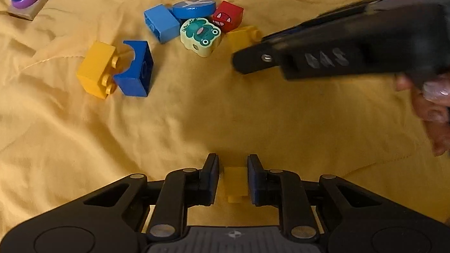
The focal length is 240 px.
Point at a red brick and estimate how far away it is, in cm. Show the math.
Location: (229, 16)
Edges: (215, 9), (240, 25)
Size in the image = √((240 - 215)² + (25 - 9)²) = 30 px
Actual size ≈ 2.5 cm
Depth = focal length × actual size / size in the image = 240 × 2.5 / 30 = 20.0 cm
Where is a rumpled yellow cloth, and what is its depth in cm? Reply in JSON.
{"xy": [200, 109], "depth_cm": 17.4}
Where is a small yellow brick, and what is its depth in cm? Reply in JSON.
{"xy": [234, 183], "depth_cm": 14.8}
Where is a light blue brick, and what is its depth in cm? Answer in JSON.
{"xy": [162, 23], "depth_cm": 17.8}
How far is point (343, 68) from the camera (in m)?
0.087
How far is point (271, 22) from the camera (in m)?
0.210
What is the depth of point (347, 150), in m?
0.172
